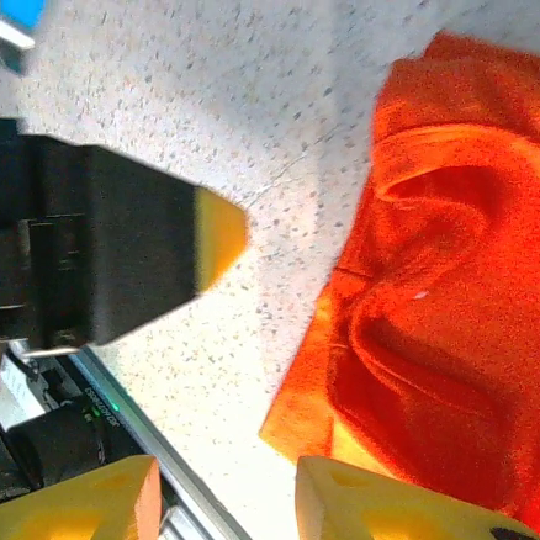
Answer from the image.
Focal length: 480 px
the t-shirt seen at 490,284 lateral position vs fingertips (mm; count right as positive) = 97
fingertip approach distance the t-shirt seen at 490,284 (mm) = 92
